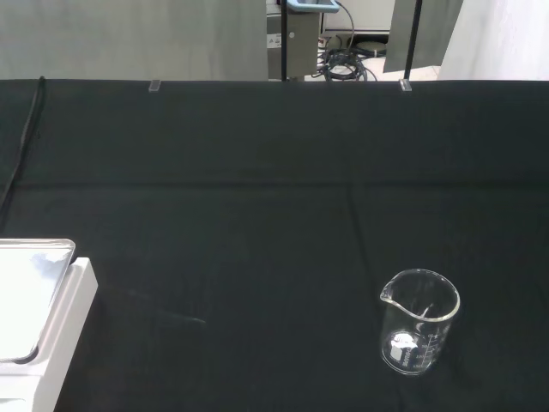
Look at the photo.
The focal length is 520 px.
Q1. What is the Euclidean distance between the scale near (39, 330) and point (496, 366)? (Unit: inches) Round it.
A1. The actual distance between the scale near (39, 330) and point (496, 366) is close to 19 inches.

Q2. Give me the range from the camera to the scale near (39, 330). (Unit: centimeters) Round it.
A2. The depth of the scale near (39, 330) is 53 centimeters.

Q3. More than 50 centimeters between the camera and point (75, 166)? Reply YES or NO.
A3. YES.

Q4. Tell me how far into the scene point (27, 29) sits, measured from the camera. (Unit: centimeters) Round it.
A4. The distance from the camera to point (27, 29) is 141 centimeters.

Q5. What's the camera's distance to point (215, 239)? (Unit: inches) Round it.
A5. Point (215, 239) lies at roughly 28 inches from the camera.

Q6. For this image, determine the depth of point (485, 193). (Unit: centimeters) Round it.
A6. The estimated depth of point (485, 193) from the camera is 80 centimeters.

